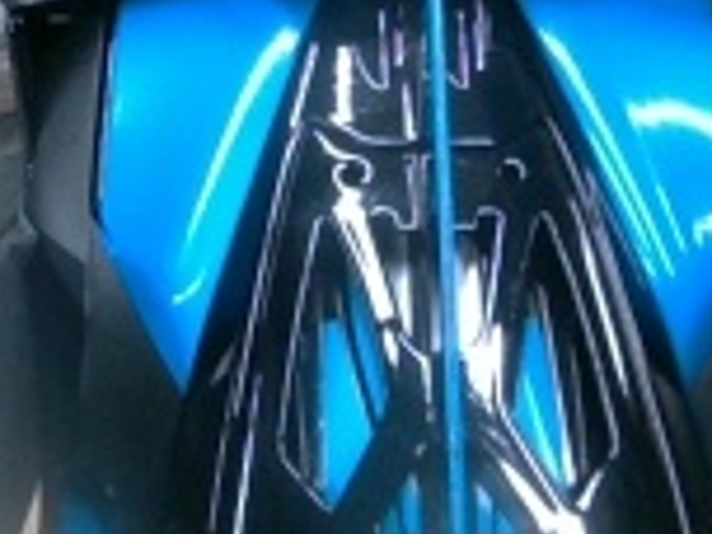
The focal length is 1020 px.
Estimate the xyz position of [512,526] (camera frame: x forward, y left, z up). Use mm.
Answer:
(71, -10, -17)

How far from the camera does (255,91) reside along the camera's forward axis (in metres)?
0.07

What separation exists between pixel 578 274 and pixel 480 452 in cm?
1.4

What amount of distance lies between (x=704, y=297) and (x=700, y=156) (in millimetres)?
10

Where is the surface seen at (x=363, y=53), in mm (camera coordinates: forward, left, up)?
(76, -1, 16)

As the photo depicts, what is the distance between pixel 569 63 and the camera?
0.246 ft

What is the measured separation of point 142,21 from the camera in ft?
0.25

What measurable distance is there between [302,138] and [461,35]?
0.01 metres

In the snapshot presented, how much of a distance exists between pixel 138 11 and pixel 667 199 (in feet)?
0.14

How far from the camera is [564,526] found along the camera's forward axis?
71 mm

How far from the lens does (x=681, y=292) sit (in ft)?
0.24

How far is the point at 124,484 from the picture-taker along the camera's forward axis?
71 millimetres

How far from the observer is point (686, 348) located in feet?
0.23

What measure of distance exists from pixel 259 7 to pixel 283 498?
36 millimetres

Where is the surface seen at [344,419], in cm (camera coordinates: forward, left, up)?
(7.2, 0.1, -1.0)

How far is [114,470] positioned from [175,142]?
0.077 feet

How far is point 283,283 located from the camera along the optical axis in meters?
0.07

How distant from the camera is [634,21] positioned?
7.6 centimetres
